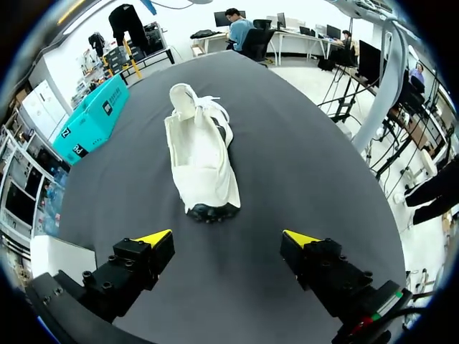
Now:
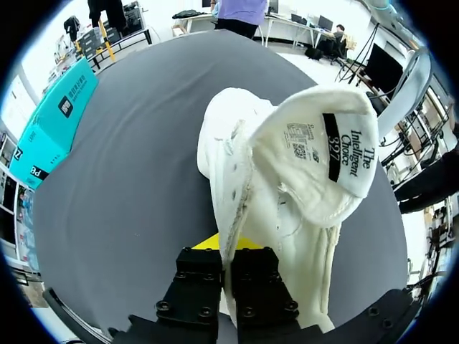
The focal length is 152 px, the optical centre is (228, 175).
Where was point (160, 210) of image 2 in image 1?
[164, 158]
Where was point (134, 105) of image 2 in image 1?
[157, 109]
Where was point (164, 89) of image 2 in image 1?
hidden
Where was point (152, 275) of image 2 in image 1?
[148, 193]
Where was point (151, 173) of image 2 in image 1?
[163, 142]
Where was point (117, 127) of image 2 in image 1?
[145, 121]
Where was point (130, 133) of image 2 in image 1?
[154, 124]
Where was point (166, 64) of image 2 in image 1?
[181, 82]
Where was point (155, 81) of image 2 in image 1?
hidden
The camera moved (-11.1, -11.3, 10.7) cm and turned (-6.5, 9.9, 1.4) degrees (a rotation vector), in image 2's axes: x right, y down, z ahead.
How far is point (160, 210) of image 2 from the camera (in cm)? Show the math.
In image 1: (164, 158)
Lens distortion: too large to triangulate
Estimated depth: about 17.6 cm
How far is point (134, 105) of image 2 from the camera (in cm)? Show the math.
In image 1: (157, 109)
Lens distortion: too large to triangulate
Estimated depth: about 26.1 cm
